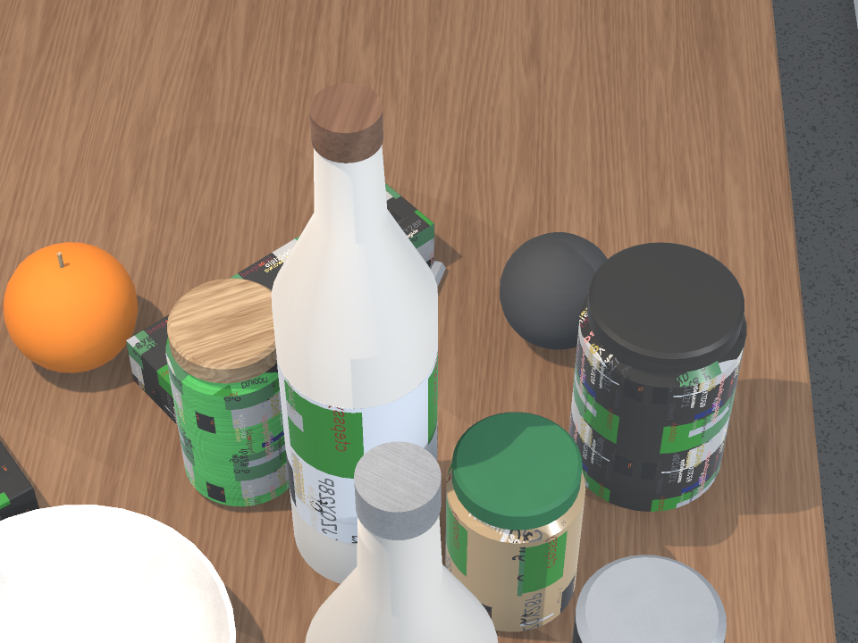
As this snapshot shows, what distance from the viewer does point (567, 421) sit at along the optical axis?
1033 millimetres

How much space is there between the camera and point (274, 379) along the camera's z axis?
36.35 inches

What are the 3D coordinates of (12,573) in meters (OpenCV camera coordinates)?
(-0.212, 0.129, 0.945)

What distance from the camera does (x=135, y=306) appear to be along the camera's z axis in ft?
3.407

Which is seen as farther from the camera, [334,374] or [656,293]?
[656,293]

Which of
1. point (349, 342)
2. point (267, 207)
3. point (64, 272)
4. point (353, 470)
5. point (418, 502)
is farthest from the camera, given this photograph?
point (267, 207)

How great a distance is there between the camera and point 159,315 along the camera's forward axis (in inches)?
42.67

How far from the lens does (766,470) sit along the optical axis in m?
1.011

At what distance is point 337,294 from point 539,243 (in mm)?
250

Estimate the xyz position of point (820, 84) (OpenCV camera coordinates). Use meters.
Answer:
(0.490, -0.297, 2.325)

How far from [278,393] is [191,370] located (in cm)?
4.7

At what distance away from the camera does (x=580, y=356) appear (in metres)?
0.940

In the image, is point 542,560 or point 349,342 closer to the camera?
point 349,342

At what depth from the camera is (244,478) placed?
969mm

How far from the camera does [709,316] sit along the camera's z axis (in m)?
0.910

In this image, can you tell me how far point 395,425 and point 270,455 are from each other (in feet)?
0.394

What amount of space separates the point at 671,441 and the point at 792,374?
14.6cm
